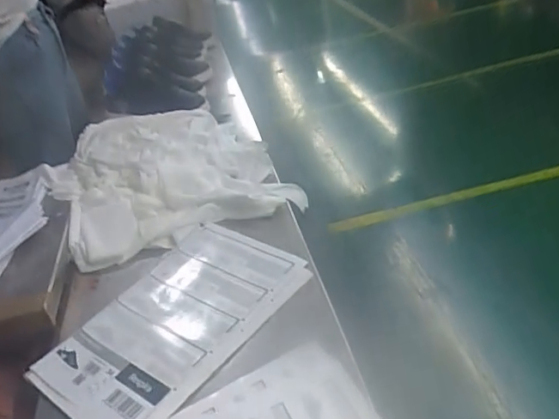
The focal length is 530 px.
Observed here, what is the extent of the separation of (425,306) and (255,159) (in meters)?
0.30

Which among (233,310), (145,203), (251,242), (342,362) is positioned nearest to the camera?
(342,362)

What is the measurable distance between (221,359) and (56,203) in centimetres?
35.4

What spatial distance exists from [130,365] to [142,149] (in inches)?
12.50

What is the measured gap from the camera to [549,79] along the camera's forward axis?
3.338 feet

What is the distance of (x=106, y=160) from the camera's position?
0.70 metres

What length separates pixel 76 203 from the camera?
665 millimetres

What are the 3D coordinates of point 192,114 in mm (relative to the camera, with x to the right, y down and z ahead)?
(-129, -141, 779)

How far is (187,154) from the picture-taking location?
26.51 inches

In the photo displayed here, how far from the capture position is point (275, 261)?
536mm

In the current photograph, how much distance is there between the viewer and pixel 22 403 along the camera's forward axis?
53.3 cm

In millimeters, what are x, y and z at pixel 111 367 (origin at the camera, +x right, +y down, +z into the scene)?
(-146, 137, 456)

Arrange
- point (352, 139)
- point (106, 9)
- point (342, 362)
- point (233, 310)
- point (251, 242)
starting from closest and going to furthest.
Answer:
point (342, 362) → point (233, 310) → point (251, 242) → point (352, 139) → point (106, 9)

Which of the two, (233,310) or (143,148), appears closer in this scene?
(233,310)

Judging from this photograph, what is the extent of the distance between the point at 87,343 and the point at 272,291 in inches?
6.98

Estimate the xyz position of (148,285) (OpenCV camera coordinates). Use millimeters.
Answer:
(-133, 78, 536)

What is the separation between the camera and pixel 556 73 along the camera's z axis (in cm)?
100.6

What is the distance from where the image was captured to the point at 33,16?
3.773 ft

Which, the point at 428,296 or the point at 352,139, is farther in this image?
the point at 352,139

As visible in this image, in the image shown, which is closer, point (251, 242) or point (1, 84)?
point (251, 242)

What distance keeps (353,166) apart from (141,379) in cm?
77.3

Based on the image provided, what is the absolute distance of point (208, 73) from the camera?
103.3 centimetres

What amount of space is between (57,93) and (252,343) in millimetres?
1019
